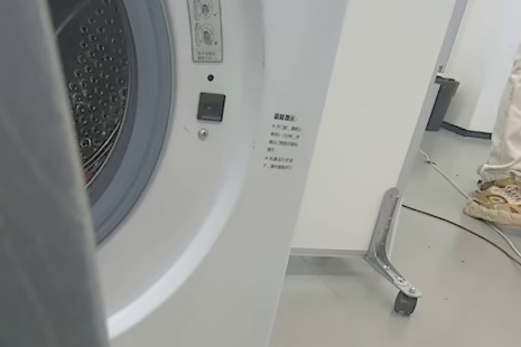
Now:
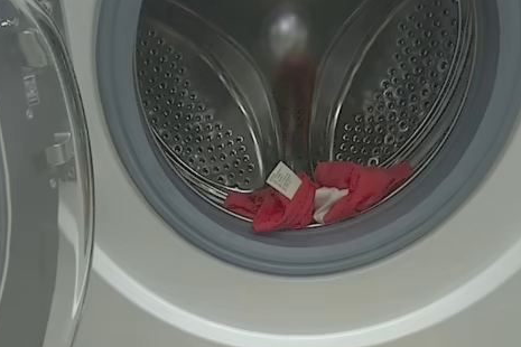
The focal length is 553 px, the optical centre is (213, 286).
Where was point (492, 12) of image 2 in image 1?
[129, 29]
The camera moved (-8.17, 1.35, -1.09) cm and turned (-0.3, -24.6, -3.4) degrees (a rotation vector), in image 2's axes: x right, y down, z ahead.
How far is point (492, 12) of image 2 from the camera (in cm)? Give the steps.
Match in image 1: (129, 29)
Lens distortion: too large to triangulate
Depth ≈ 38.5 cm
